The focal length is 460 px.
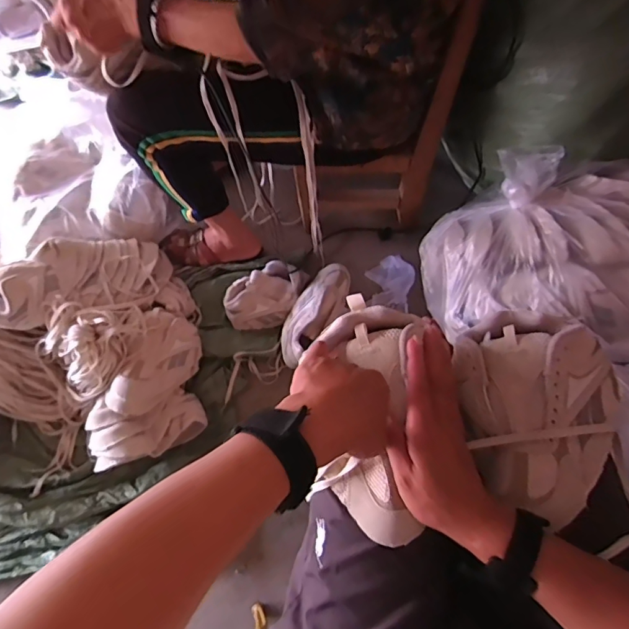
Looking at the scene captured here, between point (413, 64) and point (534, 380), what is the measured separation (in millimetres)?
511

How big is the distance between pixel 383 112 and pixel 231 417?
2.152ft

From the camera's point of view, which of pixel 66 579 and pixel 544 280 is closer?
pixel 66 579

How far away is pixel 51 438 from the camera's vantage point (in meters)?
0.96

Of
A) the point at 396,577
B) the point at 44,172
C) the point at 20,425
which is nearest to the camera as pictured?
the point at 396,577

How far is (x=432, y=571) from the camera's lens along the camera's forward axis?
0.42 meters

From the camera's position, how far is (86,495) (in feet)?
2.82

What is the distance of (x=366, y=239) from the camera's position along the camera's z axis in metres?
1.13

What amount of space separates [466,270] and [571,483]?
17.83 inches

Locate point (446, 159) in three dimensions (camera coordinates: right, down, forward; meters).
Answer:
(0.313, -0.368, 1.091)

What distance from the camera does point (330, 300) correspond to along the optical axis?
3.257 ft

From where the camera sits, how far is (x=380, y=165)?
39.18 inches

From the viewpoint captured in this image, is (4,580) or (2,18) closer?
(4,580)

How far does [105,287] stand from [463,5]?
30.61 inches

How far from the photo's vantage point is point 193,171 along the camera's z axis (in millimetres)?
1055

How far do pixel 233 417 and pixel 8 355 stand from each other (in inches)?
17.87

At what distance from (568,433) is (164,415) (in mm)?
702

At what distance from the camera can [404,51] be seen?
666 mm

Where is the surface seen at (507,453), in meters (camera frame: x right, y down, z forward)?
(0.187, 0.135, 0.446)

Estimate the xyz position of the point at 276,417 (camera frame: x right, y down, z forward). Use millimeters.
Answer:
(-25, 67, 299)

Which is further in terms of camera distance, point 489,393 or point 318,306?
point 318,306

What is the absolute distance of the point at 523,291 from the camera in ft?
2.45

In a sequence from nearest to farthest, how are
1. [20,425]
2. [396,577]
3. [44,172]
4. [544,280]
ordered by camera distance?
[396,577]
[544,280]
[20,425]
[44,172]
